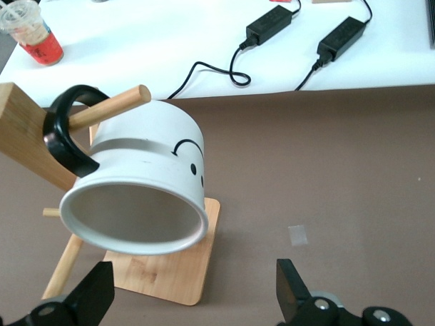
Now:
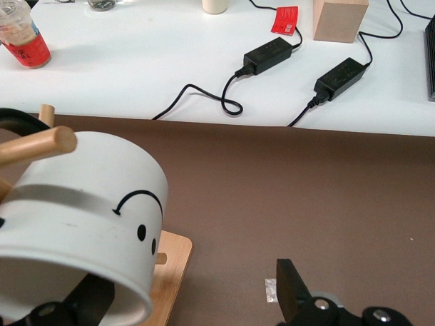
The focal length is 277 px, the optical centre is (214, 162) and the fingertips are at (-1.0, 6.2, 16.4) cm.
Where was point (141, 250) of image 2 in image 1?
[195, 181]
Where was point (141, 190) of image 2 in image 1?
[187, 139]
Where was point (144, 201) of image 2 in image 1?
[191, 147]
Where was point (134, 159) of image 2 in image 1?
[178, 117]
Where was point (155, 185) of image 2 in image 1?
[196, 137]
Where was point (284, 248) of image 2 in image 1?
[302, 200]
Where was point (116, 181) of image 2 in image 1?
[169, 133]
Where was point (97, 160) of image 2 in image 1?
[152, 118]
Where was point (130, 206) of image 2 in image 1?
[182, 150]
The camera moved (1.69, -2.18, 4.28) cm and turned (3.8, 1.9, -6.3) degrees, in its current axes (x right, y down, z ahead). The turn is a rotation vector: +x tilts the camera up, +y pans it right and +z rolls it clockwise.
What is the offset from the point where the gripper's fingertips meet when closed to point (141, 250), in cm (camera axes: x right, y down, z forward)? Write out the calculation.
Same point in image 1: (195, 181)
Lens distortion: small
Corrected for the turn = (195, 181) rotated by (-3.8, -1.9, 6.3) degrees = (183, 197)
Parallax in y = 197 - 250 = -53 px
Pixels from centre = 197 - 162 = 35 px
Depth = (focal length × move down - pixels from centre × move ahead) / parallax = (277 × (-2.18) - 35 × 4.28) / (-53) = (-603.86 - 149.8) / (-53) = -753.66 / (-53) = 14.2 cm
Right of the camera = (x - centre x) × depth / focal length = (141 - 214) × 14.2 / 277 = -3.7 cm
Down from the camera = (y - centre y) × depth / focal length = (250 - 162) × 14.2 / 277 = 4.5 cm
Offset = (right, down, depth) - fingertips = (-3.7, 4.5, 14.2) - (-1.0, 6.2, 16.4) = (-2.7, -1.7, -2.2) cm
Between the fingers? no
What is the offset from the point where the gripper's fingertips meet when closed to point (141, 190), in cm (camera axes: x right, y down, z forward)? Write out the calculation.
Same point in image 1: (187, 139)
Lens distortion: small
Corrected for the turn = (187, 139) rotated by (-3.8, -1.9, 6.3) degrees = (180, 154)
Parallax in x = 180 - 141 = 39 px
Pixels from centre = 180 - 214 = -34 px
Depth = (focal length × move right - pixels from centre × move ahead) / parallax = (277 × 1.69 - (-34) × 4.28) / 39 = (468.13 - (-145.52)) / 39 = 613.65 / 39 = 15.7 cm
Right of the camera = (x - centre x) × depth / focal length = (141 - 214) × 15.7 / 277 = -4.1 cm
Down from the camera = (y - centre y) × depth / focal length = (190 - 162) × 15.7 / 277 = 1.6 cm
Offset = (right, down, depth) - fingertips = (-4.1, 1.6, 15.7) - (-1.0, 6.2, 16.4) = (-3.1, -4.6, -0.7) cm
Between the fingers? no
